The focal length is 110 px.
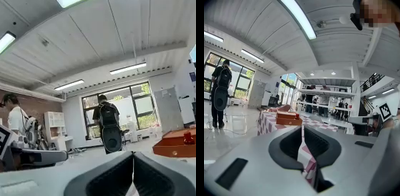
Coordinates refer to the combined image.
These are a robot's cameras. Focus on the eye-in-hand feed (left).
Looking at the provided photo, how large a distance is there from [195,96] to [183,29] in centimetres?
312.5

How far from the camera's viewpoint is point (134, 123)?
4.141 m

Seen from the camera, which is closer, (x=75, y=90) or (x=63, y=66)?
(x=63, y=66)

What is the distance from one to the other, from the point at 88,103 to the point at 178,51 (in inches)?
173.82

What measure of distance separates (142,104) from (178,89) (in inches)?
69.40

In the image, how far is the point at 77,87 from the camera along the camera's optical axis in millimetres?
5352

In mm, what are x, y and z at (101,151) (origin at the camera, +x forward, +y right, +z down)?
(3826, 62, 1978)

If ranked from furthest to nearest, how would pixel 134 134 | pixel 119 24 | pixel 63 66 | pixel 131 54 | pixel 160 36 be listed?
pixel 134 134 → pixel 63 66 → pixel 131 54 → pixel 160 36 → pixel 119 24

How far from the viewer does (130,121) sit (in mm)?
4212

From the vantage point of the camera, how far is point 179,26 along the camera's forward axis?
185.8 centimetres

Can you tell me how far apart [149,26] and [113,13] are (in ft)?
2.945

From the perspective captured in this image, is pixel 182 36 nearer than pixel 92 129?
Yes

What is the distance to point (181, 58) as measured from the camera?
2.916 meters

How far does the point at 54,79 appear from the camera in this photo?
12.813 feet

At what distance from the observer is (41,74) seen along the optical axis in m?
3.671

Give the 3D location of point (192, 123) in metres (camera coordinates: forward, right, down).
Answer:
(2.925, 3.431, 0.986)

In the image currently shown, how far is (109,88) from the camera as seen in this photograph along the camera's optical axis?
5114 millimetres
